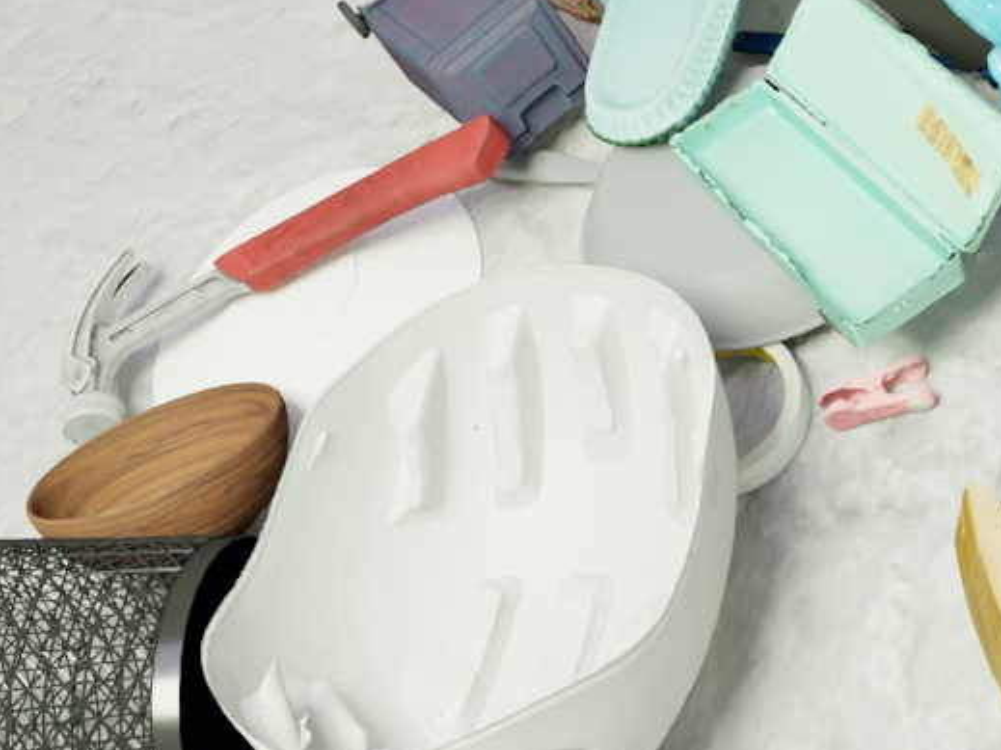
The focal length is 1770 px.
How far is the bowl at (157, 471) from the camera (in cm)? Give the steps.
Opposite edges: (39, 479), (282, 471)
Real size across the view ~ 13.4 cm
Size in the image = sqrt((282 - 39)**2 + (479 - 471)**2) = 243 px
Depth = focal length * real size / size in the image = 1770 * 13.4 / 243 = 97.6 cm
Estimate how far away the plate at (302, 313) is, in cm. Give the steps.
Opposite edges: (148, 404), (464, 203)
Real size across the view ~ 22.7 cm
Size in the image = sqrt((464 - 148)**2 + (404 - 203)**2) = 375 px
Depth = focal length * real size / size in the image = 1770 * 22.7 / 375 = 107.1 cm
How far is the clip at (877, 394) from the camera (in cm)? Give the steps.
Opposite edges: (821, 419), (934, 391)
Real size across the view ~ 5.9 cm
Size in the image = sqrt((934 - 821)**2 + (419 - 391)**2) = 116 px
Depth = focal length * real size / size in the image = 1770 * 5.9 / 116 = 90.0 cm
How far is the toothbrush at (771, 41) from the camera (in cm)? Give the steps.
Opposite edges: (732, 42), (985, 71)
Real size across the view ~ 14.7 cm
Size in the image = sqrt((985 - 732)**2 + (71 - 42)**2) = 255 px
Depth = focal length * real size / size in the image = 1770 * 14.7 / 255 = 102.0 cm
